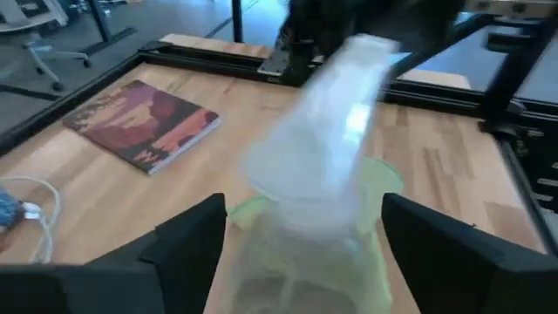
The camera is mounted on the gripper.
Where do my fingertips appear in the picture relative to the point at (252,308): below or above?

Above.

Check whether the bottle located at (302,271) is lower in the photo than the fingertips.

Yes.

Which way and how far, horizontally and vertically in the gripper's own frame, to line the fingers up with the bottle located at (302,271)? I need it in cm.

1.3 cm right, 16.1 cm down.

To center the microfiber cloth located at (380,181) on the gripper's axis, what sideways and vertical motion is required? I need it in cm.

13.1 cm right, 11.1 cm down.

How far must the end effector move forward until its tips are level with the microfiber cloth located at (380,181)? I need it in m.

0.272 m.

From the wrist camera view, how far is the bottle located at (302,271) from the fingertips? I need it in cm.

21.8 cm.

